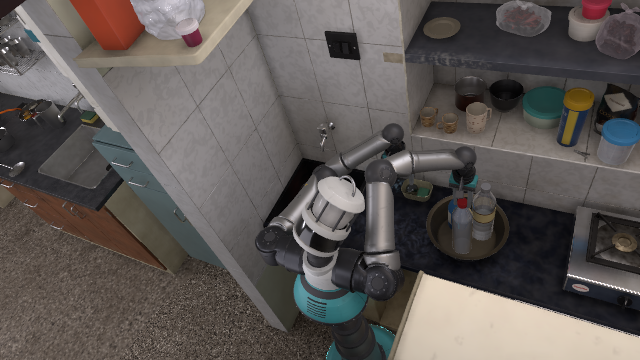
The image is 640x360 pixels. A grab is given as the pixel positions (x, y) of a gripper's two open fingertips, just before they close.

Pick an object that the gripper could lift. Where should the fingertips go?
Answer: [[176, 42], [206, 30]]

